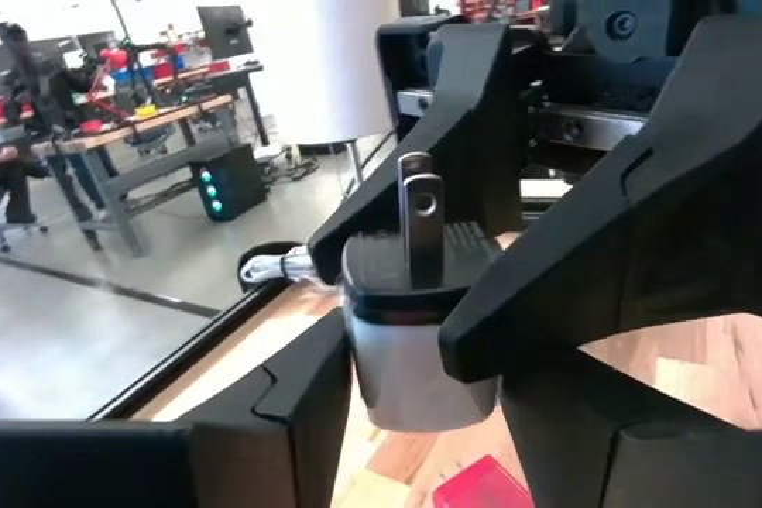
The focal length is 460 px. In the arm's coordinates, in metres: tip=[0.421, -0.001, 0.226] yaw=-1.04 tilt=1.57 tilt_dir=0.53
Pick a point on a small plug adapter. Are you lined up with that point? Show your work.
Small plug adapter: pixel (415, 370)
Spot straight below the gripper: (426, 337)
Offset right in the picture ≈ -0.004 m
Offset up in the picture ≈ -0.027 m
Picture right, in the arm's axes = (cos(yaw), sin(yaw)) = (cos(-1.04), sin(-1.04)) = (0.506, -0.862)
Picture up, in the arm's axes = (-sin(yaw), cos(yaw)) = (0.862, 0.506)
Move = offset right × picture right + offset up × picture up = -0.004 × (0.506, -0.862) + (-0.027) × (0.862, 0.506) = (-0.025, -0.010) m
Goal = tip + move = (0.421, -0.001) + (-0.025, -0.010) = (0.396, -0.011) m
Distance to move = √((-0.025)² + (-0.010)²) = 0.027 m
Lined up (within 0.02 m)? 0.027 ≥ 0.02, so no
